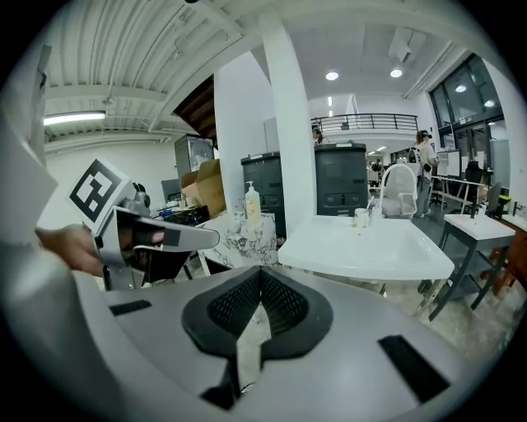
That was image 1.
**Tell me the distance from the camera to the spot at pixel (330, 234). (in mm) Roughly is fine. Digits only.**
592

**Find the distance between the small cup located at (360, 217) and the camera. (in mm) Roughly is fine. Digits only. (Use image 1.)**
592

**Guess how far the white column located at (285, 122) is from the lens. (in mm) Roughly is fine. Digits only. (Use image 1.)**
750

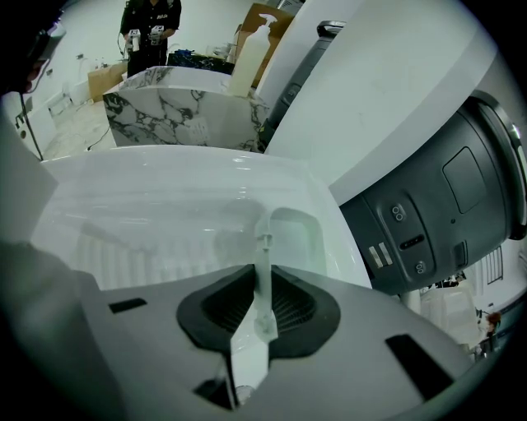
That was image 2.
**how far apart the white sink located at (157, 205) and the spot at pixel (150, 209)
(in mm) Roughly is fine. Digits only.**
7

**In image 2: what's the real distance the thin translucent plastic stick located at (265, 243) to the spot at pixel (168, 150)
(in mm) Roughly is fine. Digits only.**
150

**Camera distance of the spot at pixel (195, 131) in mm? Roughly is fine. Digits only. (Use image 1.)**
2524

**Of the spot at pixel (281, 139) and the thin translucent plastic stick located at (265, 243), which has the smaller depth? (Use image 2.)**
thin translucent plastic stick located at (265, 243)

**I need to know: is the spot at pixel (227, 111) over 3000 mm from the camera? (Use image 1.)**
no

